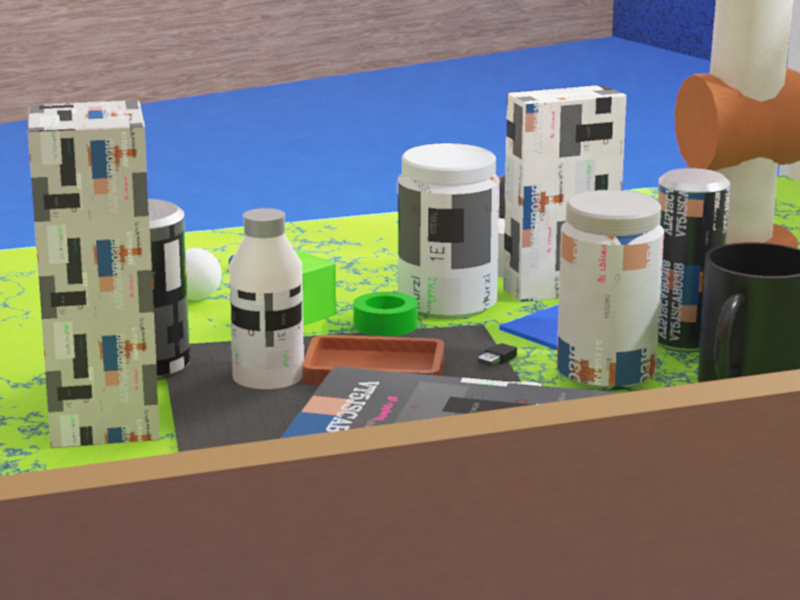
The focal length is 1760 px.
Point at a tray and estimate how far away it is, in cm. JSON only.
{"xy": [372, 355], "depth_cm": 132.7}
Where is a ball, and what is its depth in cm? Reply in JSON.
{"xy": [201, 274], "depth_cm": 143.6}
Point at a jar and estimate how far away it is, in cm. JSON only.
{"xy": [448, 230], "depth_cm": 138.7}
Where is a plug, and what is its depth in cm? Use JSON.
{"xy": [498, 354], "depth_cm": 131.8}
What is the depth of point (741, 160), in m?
1.462
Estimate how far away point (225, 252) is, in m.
1.579
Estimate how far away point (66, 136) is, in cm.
111.3
